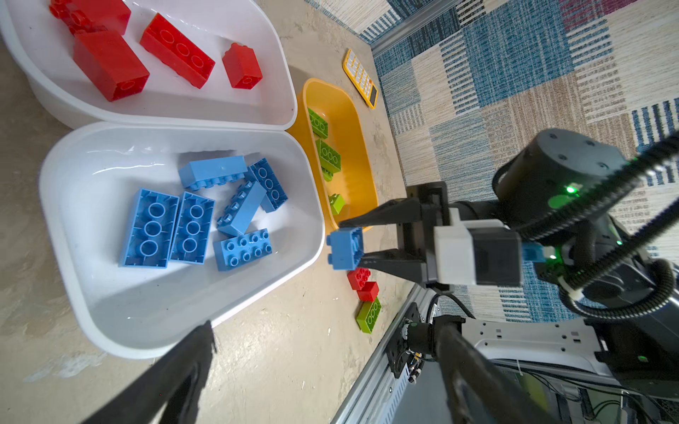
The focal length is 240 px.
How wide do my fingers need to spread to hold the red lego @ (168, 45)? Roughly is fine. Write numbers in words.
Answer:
four centimetres
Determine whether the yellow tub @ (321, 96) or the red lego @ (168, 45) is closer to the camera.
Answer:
the red lego
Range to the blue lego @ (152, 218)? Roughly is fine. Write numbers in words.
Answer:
twenty-one centimetres
